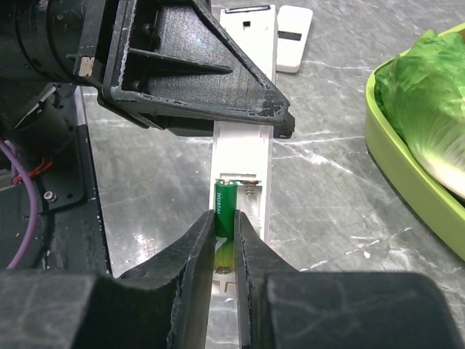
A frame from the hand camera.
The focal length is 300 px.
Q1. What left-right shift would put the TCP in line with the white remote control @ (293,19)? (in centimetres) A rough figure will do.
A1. Should be 9 cm right.

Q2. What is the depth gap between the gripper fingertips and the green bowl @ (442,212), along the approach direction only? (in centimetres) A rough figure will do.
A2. Still 7 cm.

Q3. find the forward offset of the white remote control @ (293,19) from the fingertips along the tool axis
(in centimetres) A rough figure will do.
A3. 41 cm from the fingertips.

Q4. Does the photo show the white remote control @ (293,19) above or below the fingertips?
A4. The white remote control @ (293,19) appears above the fingertips in the photo.

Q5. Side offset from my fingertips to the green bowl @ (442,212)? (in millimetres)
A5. Roughly 194 mm right.

